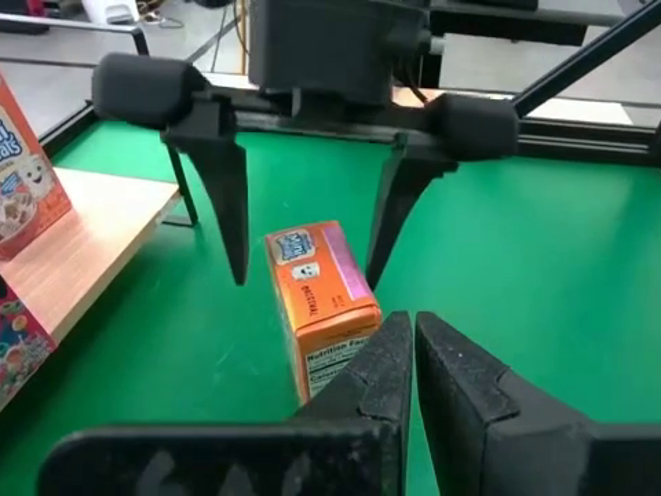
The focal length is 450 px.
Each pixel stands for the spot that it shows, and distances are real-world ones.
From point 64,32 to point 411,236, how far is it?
13.085 ft

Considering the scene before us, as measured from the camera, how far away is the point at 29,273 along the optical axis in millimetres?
342

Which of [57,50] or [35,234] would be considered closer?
[35,234]

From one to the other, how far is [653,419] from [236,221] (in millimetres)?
296

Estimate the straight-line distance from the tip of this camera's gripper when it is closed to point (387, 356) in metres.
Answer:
0.03

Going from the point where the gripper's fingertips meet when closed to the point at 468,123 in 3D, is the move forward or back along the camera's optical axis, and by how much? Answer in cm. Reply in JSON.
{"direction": "forward", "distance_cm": 8.9}

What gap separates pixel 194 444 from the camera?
0.04 m

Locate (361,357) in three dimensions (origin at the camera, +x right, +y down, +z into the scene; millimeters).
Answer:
(6, 19, 79)

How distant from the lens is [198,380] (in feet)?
1.05

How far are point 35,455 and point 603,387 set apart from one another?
1.221ft

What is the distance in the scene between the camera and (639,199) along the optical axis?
1.482 feet

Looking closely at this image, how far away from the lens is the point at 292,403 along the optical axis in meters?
0.30

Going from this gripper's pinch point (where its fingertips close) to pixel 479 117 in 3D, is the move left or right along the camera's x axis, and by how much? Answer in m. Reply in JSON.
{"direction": "right", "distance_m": 0.047}

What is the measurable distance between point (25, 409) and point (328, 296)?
236mm

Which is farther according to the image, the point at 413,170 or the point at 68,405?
the point at 68,405

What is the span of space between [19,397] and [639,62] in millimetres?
3632

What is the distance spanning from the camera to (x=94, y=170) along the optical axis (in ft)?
1.72

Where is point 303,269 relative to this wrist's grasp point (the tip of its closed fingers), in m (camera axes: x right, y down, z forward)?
(-0.033, -0.009, 0.118)

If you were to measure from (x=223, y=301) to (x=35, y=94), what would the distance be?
3.00m

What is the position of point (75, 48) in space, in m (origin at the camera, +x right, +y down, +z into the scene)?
(-1.753, -1.373, 3.245)

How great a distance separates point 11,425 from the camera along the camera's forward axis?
0.30 meters

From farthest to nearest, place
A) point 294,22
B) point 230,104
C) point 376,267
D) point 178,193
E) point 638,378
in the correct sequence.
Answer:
point 178,193
point 638,378
point 376,267
point 230,104
point 294,22

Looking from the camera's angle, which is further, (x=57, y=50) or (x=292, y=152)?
(x=57, y=50)

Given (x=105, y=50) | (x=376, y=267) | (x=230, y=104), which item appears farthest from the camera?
(x=105, y=50)

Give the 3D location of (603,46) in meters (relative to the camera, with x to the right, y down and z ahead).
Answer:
(0.279, -0.206, 0.429)

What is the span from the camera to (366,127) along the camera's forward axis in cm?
22.0

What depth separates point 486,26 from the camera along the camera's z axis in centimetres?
81.0
